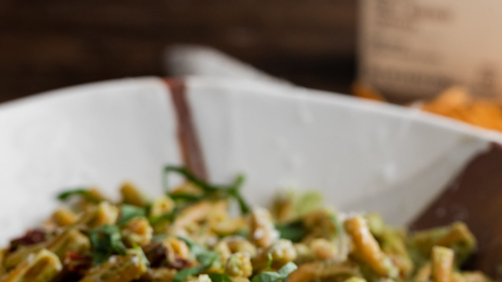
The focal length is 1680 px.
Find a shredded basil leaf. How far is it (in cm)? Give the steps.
Pixel: (209, 187)
Endpoints: (163, 172), (250, 207)
Size in the image = sqrt((250 - 163)^2 + (207 - 172)^2) = 94 px
Actual size: about 3.7 cm
Depth = focal length * actual size / size in the image = 1680 * 3.7 / 94 = 66.1 cm
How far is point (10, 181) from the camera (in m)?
0.649
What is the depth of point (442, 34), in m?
0.783
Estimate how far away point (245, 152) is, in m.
0.675
